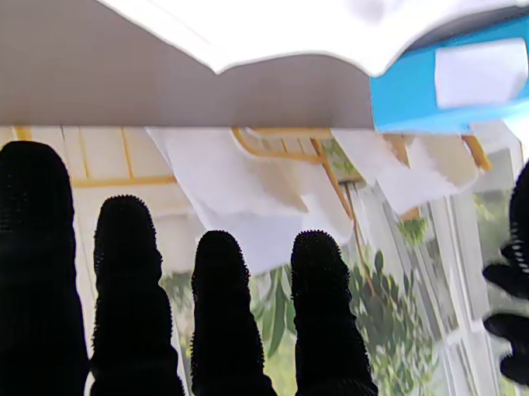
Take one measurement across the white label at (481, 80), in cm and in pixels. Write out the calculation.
Actual span ≈ 4.4 cm
Edge pixels: (478, 43), (484, 105)
Span in the image = √((484 - 478)² + (105 - 43)²) = 62 px
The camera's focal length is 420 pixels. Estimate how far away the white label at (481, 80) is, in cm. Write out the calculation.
Depth = focal length · actual span / span in the image = 420 · 4.4 / 62 = 29.8 cm
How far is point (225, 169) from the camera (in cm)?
60.6
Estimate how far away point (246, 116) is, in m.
0.550
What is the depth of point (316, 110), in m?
0.564
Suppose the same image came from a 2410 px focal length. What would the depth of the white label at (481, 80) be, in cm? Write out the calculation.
Depth = focal length · actual span / span in the image = 2410 · 4.4 / 62 = 171.0 cm
